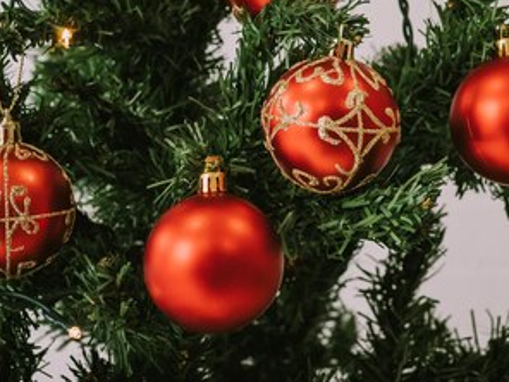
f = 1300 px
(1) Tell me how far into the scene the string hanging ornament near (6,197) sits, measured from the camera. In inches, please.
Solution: From the viewpoint of this photo, the string hanging ornament near (6,197) is 22.9 in away.
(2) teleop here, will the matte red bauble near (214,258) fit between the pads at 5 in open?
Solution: Yes.
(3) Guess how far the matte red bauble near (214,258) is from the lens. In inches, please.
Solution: The photo places the matte red bauble near (214,258) at a depth of 21.9 in.
